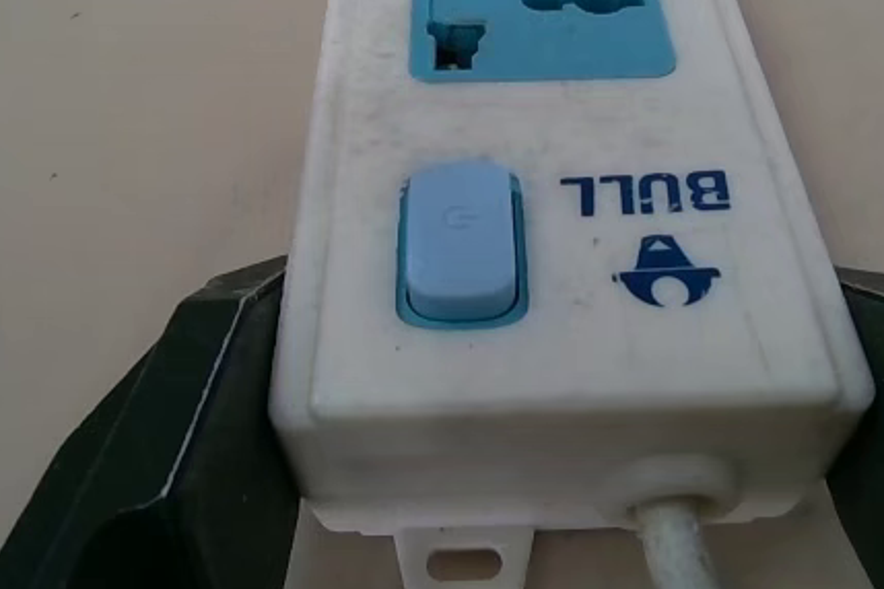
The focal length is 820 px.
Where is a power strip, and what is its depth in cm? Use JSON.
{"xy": [565, 314], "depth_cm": 7.5}
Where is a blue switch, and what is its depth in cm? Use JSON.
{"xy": [460, 256], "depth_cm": 7.6}
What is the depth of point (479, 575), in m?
0.09
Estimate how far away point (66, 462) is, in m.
0.06
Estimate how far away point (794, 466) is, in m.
0.08
